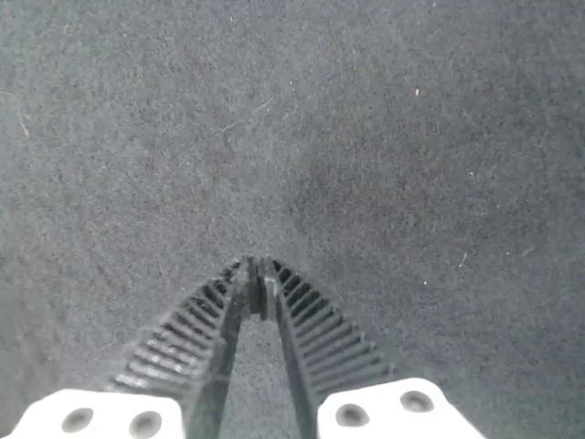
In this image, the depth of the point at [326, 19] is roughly 5.4 inches.
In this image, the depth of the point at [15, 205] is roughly 6.4 inches.
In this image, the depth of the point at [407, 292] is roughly 5.5 inches.
